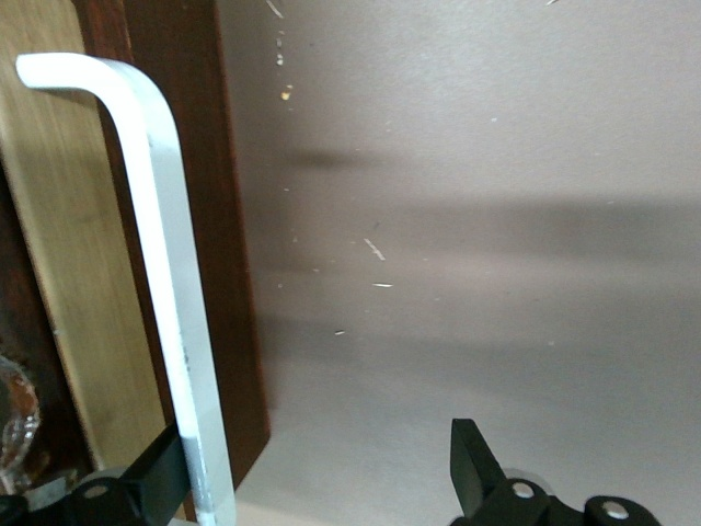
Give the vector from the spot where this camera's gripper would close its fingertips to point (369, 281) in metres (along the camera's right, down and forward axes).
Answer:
(0.020, -0.054, 0.101)

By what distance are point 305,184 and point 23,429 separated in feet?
0.574

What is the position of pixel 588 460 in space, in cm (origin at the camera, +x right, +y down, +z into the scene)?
(14.6, 12.0, 26.1)

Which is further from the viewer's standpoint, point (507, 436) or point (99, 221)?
point (507, 436)

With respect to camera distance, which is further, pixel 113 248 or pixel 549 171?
pixel 549 171

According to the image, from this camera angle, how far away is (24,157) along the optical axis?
0.413 feet

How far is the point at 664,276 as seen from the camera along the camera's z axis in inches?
8.45

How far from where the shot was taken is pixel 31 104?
125 millimetres

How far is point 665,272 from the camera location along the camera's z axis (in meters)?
0.214

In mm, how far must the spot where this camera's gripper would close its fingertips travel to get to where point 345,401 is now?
142

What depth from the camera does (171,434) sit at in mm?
133

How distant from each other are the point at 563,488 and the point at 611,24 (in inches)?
10.48

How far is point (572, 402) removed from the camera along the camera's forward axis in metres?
0.252

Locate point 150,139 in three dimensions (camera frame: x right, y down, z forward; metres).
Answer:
(-0.053, -0.033, 0.110)

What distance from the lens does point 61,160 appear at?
13.4 cm

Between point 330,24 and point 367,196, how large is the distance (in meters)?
0.092

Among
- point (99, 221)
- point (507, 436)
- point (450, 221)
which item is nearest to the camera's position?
point (99, 221)

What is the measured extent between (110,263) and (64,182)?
31mm

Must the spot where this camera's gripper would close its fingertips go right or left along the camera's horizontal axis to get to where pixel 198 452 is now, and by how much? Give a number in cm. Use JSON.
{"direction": "left", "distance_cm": 3.8}

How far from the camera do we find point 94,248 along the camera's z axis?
0.146 metres

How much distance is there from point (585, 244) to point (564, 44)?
0.098m

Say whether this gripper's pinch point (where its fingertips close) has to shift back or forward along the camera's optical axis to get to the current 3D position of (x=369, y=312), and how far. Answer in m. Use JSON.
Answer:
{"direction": "forward", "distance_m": 0.108}

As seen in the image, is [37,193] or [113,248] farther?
[113,248]

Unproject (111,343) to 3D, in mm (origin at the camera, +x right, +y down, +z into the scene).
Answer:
(-89, 28, 155)

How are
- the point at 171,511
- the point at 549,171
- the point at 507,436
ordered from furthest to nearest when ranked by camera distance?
the point at 507,436 > the point at 549,171 > the point at 171,511

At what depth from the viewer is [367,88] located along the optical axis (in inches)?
8.94

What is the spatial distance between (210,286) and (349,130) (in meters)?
0.118
